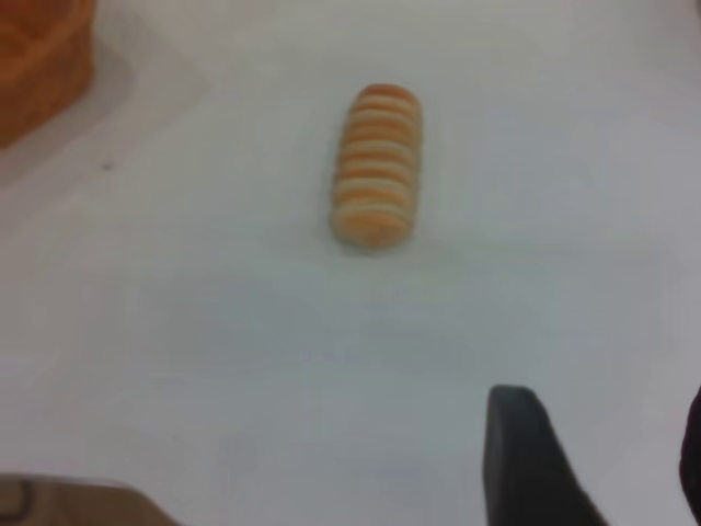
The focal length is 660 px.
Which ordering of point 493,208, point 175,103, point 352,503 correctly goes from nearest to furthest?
point 352,503 → point 493,208 → point 175,103

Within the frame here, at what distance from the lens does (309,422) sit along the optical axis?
42.9 cm

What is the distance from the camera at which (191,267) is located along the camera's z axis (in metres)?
0.49

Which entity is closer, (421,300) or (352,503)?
(352,503)

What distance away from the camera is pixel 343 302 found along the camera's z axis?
1.547 ft

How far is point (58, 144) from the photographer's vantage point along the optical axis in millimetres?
548

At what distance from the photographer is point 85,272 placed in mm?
488

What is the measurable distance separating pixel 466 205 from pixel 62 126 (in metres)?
0.34

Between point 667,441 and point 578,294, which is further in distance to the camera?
point 578,294

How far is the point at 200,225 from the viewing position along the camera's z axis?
0.51 m

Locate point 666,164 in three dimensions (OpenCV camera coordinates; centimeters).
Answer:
(25.3, -8.2, 52.9)

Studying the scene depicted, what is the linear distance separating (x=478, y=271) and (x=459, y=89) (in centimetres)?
18.1

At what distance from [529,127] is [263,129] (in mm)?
219

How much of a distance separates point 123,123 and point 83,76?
50mm

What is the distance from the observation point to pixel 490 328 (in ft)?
1.51

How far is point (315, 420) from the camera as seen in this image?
42.9 centimetres

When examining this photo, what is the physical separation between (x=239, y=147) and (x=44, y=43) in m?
0.16

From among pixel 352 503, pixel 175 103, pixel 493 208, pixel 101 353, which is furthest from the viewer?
pixel 175 103

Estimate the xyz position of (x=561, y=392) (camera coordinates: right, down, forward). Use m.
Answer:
(0.141, 0.081, 0.436)

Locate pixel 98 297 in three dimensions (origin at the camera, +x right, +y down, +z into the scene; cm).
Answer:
(-17.5, 2.1, 47.7)

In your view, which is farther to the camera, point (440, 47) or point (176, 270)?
point (440, 47)

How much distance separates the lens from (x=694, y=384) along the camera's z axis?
438 millimetres

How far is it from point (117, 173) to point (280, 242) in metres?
0.15
